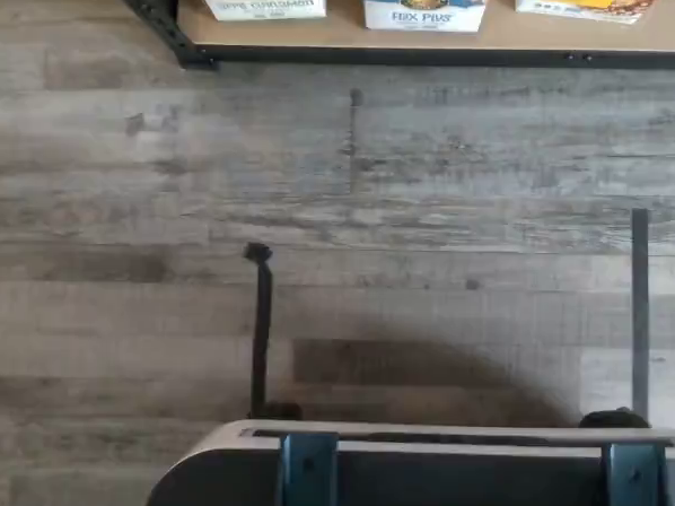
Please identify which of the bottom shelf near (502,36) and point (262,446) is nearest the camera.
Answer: Point (262,446)
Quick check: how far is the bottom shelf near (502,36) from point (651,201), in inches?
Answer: 10.6 in
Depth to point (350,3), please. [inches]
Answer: 30.8 in
